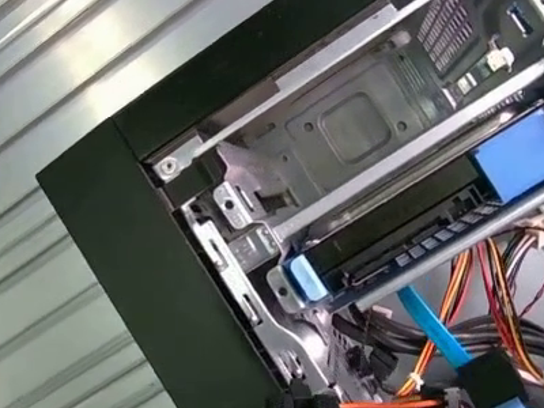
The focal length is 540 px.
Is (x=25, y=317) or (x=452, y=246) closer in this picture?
(x=452, y=246)

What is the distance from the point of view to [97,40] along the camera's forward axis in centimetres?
36.2

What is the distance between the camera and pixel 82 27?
363 mm

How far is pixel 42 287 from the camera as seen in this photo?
376 millimetres

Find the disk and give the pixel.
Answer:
(426, 225)

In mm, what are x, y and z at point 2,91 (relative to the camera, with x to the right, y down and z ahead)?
(-190, -79, 374)

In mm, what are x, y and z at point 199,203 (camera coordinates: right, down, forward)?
(-26, 0, 191)

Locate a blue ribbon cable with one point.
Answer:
(442, 333)

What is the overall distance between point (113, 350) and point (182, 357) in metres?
0.212

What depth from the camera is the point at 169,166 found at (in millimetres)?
184

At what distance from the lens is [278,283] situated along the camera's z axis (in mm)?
188

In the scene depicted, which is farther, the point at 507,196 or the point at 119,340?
the point at 119,340

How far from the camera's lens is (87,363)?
37.3 centimetres

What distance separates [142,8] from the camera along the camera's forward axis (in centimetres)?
35.7

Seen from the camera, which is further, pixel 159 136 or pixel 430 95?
pixel 430 95

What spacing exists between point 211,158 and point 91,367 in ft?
0.840

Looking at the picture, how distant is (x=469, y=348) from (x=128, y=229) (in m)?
0.188

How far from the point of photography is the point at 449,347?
22.2cm

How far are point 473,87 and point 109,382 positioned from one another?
11.78 inches
